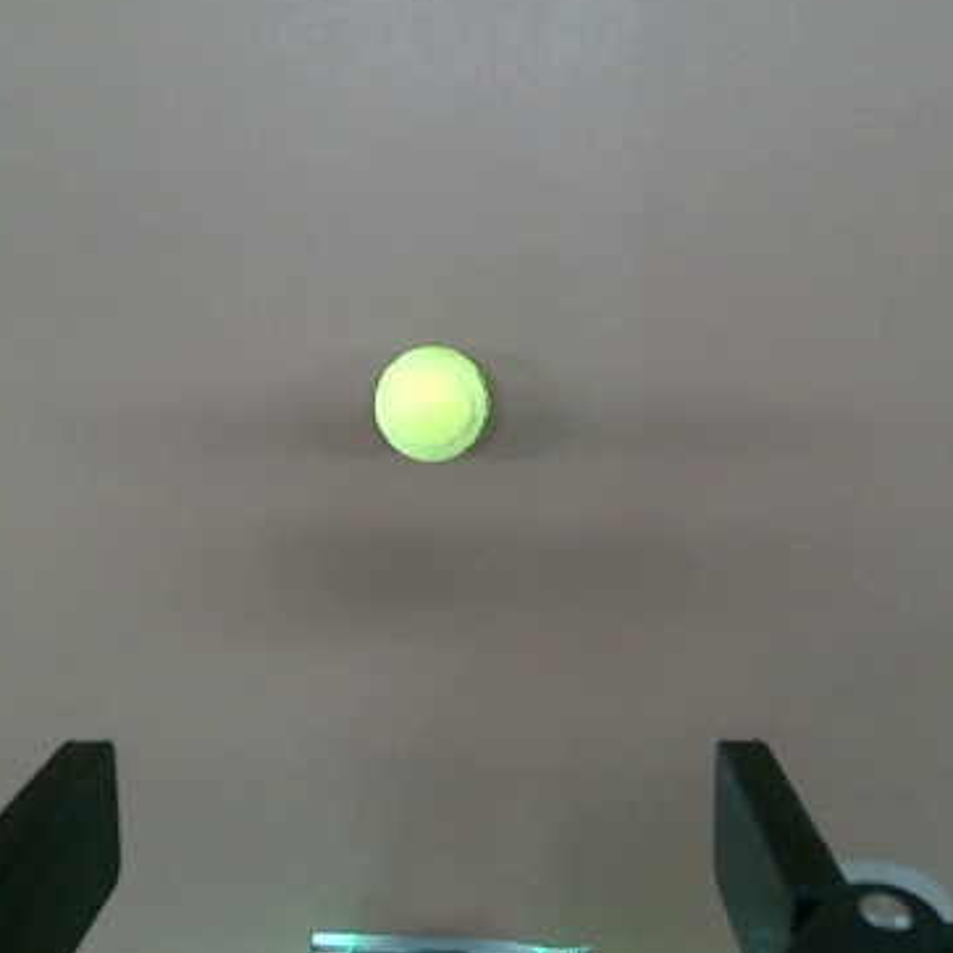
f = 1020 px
From where the picture was taken, the ball at x=429, y=402 is about 57.3 cm away.
In tool coordinates, the vertical delta from the gripper's pointing axis to the ball at x=429, y=402 is 0.8 cm up.
